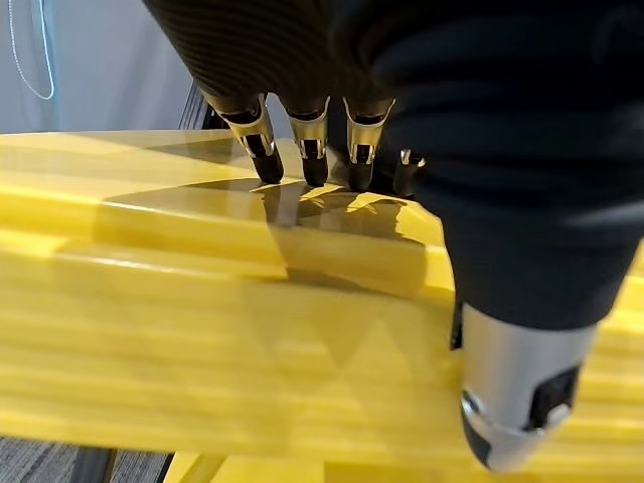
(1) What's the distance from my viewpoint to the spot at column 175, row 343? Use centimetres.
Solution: Approximately 8.4 cm.
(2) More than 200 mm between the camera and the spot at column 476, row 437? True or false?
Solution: False
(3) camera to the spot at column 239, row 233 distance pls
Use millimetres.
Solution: About 85 mm.
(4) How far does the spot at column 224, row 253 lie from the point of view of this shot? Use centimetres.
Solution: Somewhere near 8.5 cm.
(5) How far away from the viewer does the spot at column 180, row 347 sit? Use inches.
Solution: The camera is 3.3 in from the spot at column 180, row 347.
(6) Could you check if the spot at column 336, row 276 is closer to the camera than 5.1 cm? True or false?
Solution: False
